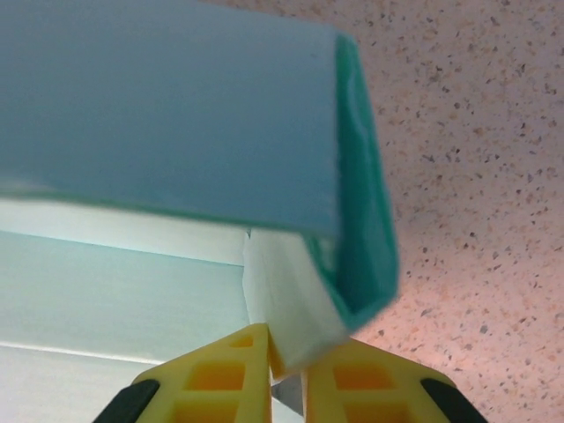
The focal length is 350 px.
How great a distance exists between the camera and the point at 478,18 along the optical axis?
0.129 metres

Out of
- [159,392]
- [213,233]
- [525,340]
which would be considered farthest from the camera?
[525,340]

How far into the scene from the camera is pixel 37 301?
136mm

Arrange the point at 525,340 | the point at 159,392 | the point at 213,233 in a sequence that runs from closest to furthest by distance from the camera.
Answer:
the point at 159,392 < the point at 213,233 < the point at 525,340

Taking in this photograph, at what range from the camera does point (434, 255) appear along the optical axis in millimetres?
144

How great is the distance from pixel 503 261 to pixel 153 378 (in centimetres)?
14.5

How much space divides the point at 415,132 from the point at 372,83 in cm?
2.6

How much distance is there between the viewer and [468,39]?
131mm

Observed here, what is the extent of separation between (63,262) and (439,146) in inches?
6.13

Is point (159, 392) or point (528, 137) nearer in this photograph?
point (159, 392)

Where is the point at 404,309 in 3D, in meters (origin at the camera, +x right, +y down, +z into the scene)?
(0.052, 0.041, 0.147)

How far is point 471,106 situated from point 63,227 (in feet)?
0.541

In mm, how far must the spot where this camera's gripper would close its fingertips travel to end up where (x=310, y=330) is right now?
23

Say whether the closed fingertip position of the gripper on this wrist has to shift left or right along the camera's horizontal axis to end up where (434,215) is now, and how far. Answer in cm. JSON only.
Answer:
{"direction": "right", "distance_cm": 6.1}

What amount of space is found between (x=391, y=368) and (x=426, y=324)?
0.305 feet

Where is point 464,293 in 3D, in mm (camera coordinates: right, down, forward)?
(78, 34, 148)

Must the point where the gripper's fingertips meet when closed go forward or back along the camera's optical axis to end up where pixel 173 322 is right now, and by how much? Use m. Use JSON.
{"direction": "forward", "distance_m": 0.044}

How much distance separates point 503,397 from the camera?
0.157 metres

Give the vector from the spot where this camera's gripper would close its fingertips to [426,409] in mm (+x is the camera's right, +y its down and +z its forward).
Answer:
(22, -4, -38)

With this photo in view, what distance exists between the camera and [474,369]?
0.505ft

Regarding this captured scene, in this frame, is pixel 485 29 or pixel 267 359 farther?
pixel 485 29

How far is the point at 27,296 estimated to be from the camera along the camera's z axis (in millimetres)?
135

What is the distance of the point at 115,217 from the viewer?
0.413 ft

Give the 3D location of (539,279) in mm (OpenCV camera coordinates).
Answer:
(112, 28, 149)

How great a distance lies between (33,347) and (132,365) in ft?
0.131

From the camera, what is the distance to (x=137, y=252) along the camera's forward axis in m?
0.136
